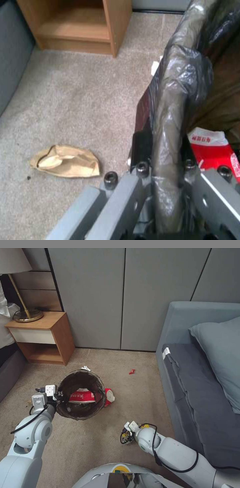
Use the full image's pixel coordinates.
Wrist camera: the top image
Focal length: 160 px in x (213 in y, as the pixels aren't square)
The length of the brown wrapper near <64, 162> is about 22.4 centimetres.
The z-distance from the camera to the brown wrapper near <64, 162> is 48.6 centimetres.
